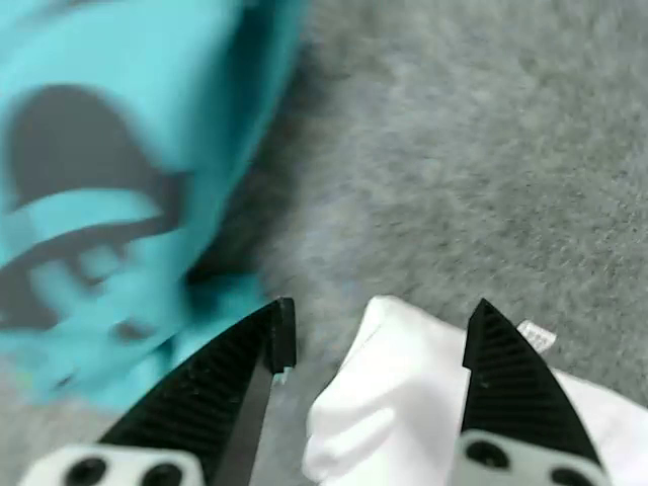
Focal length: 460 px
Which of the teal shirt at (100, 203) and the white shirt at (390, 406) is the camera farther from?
the white shirt

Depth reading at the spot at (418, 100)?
0.161 m

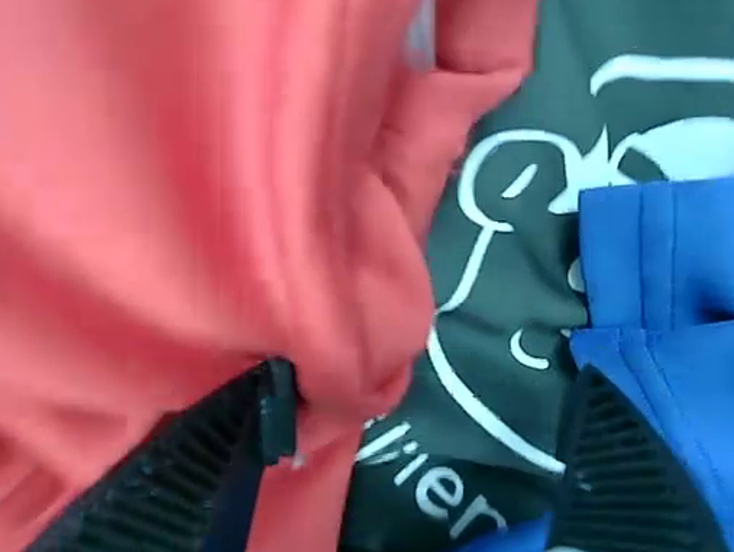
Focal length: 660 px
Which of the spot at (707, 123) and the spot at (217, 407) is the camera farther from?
the spot at (707, 123)

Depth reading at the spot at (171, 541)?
0.084 m

